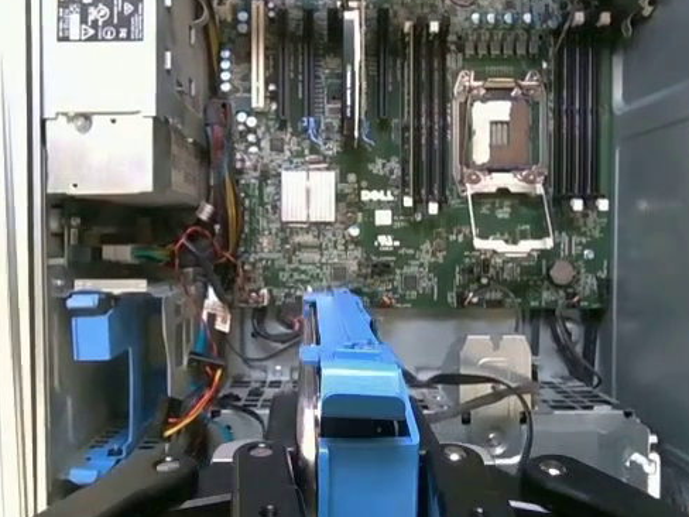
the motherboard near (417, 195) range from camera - 46 cm.
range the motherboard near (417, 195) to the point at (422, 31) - 13 cm.
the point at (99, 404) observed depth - 39 cm.
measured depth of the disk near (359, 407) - 11 cm.
